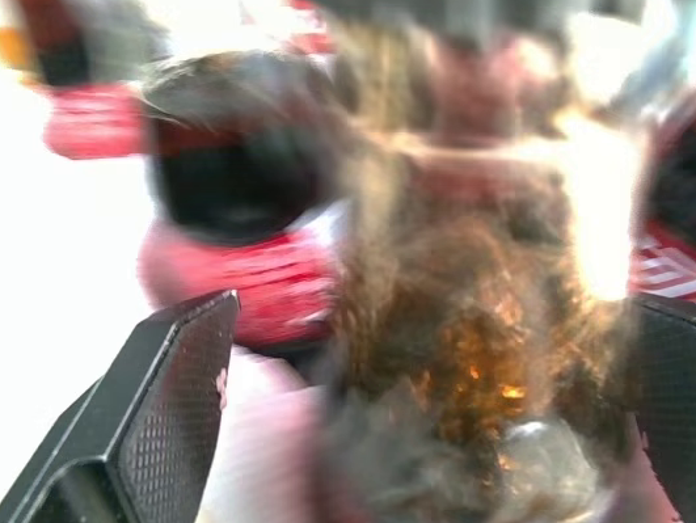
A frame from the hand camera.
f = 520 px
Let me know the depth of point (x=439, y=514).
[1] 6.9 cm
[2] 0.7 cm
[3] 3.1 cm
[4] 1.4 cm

[1]

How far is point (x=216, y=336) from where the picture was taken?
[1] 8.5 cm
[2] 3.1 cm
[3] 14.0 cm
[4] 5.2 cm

[1]

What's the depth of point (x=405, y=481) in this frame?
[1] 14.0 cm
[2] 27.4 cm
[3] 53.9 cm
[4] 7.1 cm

[4]

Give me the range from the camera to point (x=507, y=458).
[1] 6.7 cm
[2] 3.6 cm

[1]

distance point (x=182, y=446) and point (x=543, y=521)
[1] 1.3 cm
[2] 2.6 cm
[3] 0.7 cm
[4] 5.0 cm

[4]

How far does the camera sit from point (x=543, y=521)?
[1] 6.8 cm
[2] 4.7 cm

[1]

